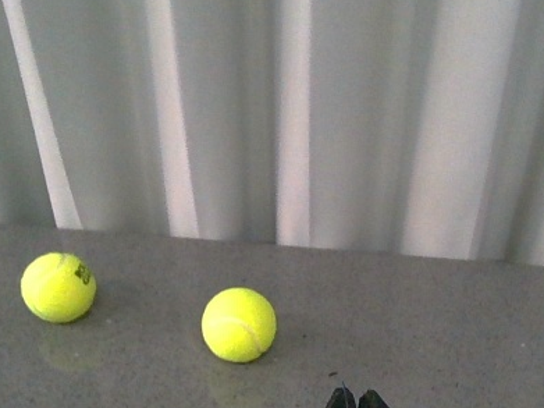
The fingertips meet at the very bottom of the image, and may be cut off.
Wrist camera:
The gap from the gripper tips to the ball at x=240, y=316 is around 15.2 in.
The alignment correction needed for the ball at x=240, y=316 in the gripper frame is 2.4 in left and 7.8 in down.
